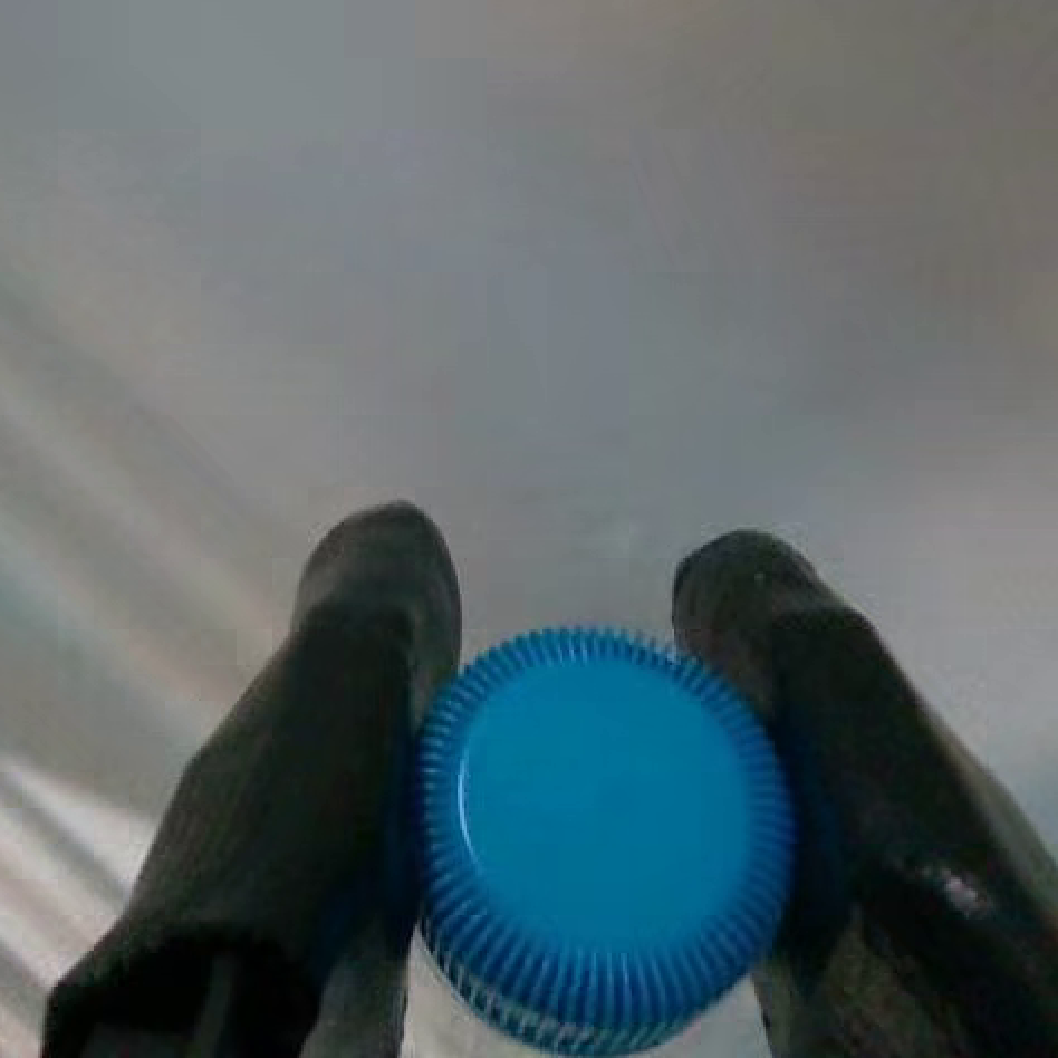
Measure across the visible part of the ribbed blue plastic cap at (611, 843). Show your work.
Actual size ≈ 2.7 cm
Opposite edges: (425, 843), (793, 843)
Size in the image = 793 - 425 = 368 px
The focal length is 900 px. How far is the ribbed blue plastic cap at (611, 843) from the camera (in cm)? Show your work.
Distance from the camera = focal length · actual size / size in the image = 900 · 2.7 / 368 = 6.6 cm
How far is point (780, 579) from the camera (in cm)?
8.4
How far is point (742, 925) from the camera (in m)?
0.063
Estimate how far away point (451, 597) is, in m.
0.092
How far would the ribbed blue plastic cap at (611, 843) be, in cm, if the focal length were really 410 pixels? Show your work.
Distance from the camera = focal length · actual size / size in the image = 410 · 2.7 / 368 = 3.0 cm
